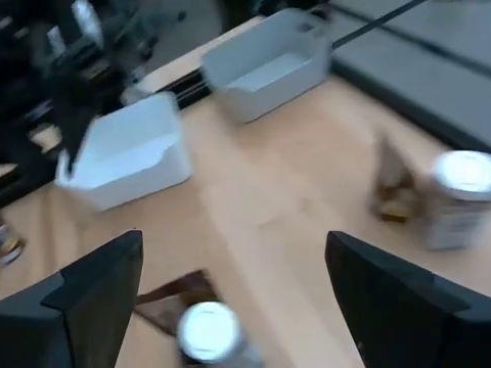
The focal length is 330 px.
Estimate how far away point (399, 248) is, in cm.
35.5
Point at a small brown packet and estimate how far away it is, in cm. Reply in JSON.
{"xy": [396, 192], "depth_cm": 34.6}
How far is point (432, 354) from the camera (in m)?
0.063
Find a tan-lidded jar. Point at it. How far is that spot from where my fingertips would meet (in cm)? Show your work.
Where the fingertips would meet: at (235, 242), depth ≈ 10.9 cm
Tan-lidded jar: at (473, 175), depth ≈ 26.8 cm
Ahead = object depth - fingertip depth = 26.8 - 10.9 = 15.9 cm
Right of the fingertips ≈ 21.0 cm
Down from the fingertips ≈ -2.7 cm
Distance = √(ahead² + right² + down²) = √(15.9² + 21.0² + (-2.7)²) = 26.5 cm
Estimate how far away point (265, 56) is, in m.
0.629
